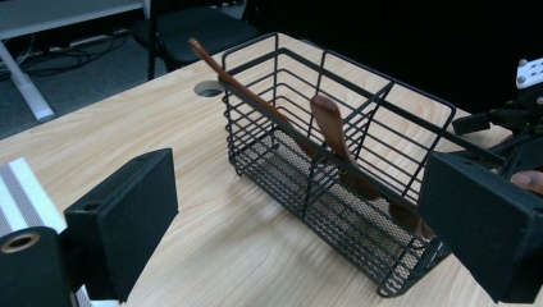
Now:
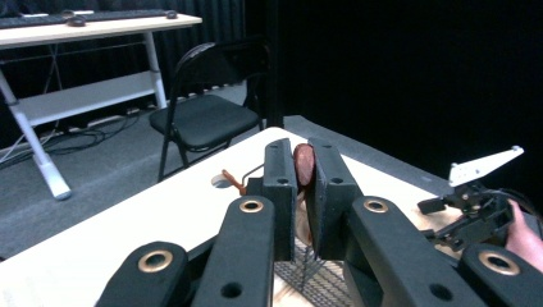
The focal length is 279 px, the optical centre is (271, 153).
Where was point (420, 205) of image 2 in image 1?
[455, 124]
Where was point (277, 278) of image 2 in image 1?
[271, 201]
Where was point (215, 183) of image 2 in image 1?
[204, 92]
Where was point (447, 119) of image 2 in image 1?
[478, 42]
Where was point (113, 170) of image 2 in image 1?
[100, 95]
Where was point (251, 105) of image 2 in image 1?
[251, 18]
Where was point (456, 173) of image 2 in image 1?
[527, 71]
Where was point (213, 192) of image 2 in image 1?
[199, 102]
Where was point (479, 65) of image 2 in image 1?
out of view
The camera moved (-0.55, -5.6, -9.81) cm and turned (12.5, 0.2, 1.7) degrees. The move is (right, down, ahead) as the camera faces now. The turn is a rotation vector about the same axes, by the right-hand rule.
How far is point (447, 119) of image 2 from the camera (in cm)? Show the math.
In image 1: (478, 42)
Lens distortion: small
Without the rotation = (478, 42) rotated by (-12.5, -0.2, -1.7) degrees = (462, 102)
Shift in y = 102 − 119 = -17 px
Pixels from centre = 102 − 153 = -51 px
Depth = (focal length × move down − pixels from centre × move ahead) / shift = (279 × (-5.6) − (-51) × (-9.81)) / (-17) = (-1562.4 − 500.31) / (-17) = -2062.71 / (-17) = 121.3 cm
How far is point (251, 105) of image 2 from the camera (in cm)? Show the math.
In image 1: (251, 18)
Lens distortion: small
Without the rotation = (251, 18) rotated by (-12.5, -0.2, -1.7) degrees = (249, 88)
Shift in y = 88 − 105 = -17 px
Pixels from centre = 88 − 153 = -65 px
Depth = (focal length × move down − pixels from centre × move ahead) / shift = (279 × (-5.6) − (-65) × (-9.81)) / (-17) = (-1562.4 − 637.65) / (-17) = -2200.05 / (-17) = 129.4 cm
